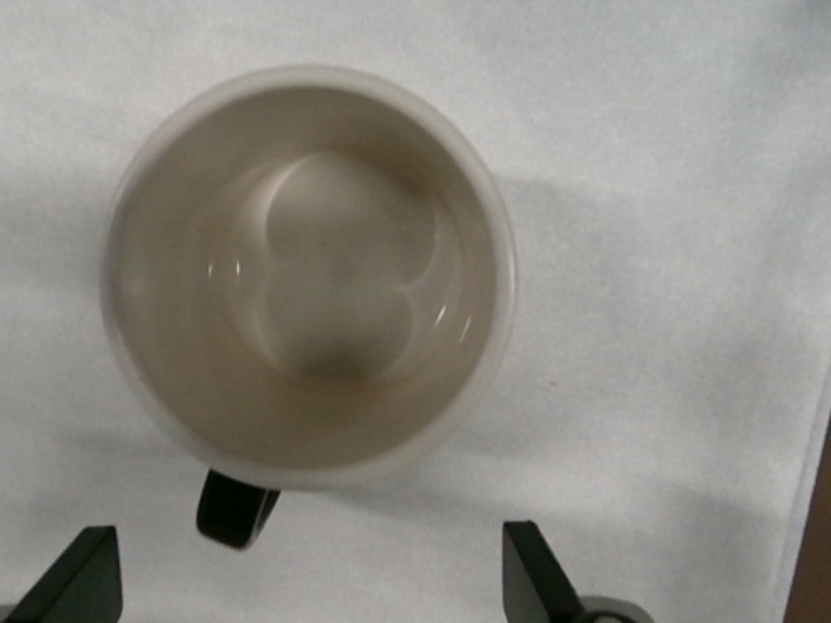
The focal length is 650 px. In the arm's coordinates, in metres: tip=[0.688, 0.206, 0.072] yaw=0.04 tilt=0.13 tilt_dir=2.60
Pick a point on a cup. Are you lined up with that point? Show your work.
Cup: pixel (308, 276)
Where the gripper would land: (326, 498)
Error right in the image ~ -0.011 m
Error up in the image ~ 0.064 m
Image right, in the arm's axes = (cos(yaw), sin(yaw)) = (cos(0.04), sin(0.04)) = (0.999, 0.040)
Image up, in the arm's axes = (-sin(yaw), cos(yaw)) = (-0.040, 0.999)
Move = error right * image right + error up * image up = -0.011 * (0.999, 0.040) + 0.064 * (-0.040, 0.999) = (-0.014, 0.063) m
New position = tip + move = (0.688, 0.206) + (-0.014, 0.063) = (0.674, 0.269) m
Length of the move = sqrt((-0.014)**2 + 0.063**2) = 0.065 m
Lined up (within 0.02 m)? 0.065 >= 0.02, so no
